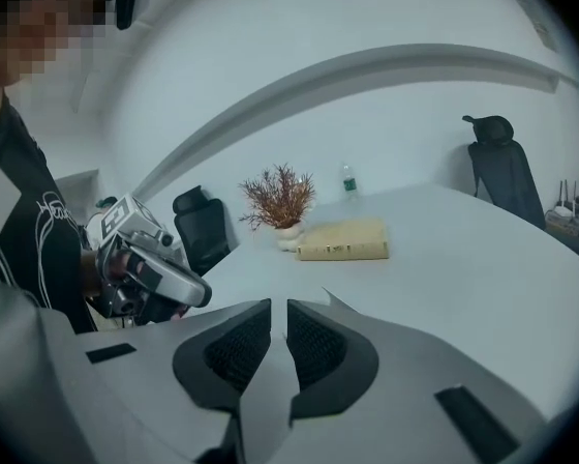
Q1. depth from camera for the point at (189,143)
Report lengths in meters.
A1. ~0.926 meters

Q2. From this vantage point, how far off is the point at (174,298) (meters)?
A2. ~0.125 meters

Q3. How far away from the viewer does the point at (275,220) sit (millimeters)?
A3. ~469 millimeters

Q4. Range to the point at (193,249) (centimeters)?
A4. ~115.3 centimeters

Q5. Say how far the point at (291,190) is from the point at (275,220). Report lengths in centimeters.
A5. ~10.4 centimeters

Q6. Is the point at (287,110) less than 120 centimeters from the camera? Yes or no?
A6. Yes

